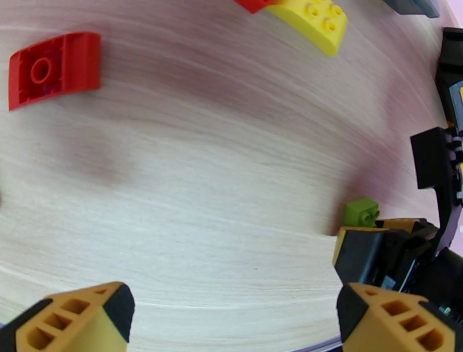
To push the yellow curved brick at pixel (312, 20) toward the red curved brick at pixel (54, 69), which side of the yellow curved brick at pixel (312, 20) does my hand go on, left or right, from the camera's view?
right
If x were measured rightward from the left edge, which of the red curved brick at pixel (54, 69) and the image centre would have the higher x, the object or the centre?
the centre
The yellow curved brick at pixel (312, 20) would fall on which page of a book spread, right or left, if the image is printed mirrored?
left
Would the yellow curved brick at pixel (312, 20) need a longer hook than the red curved brick at pixel (54, 69) to pull it in to the camera?
yes
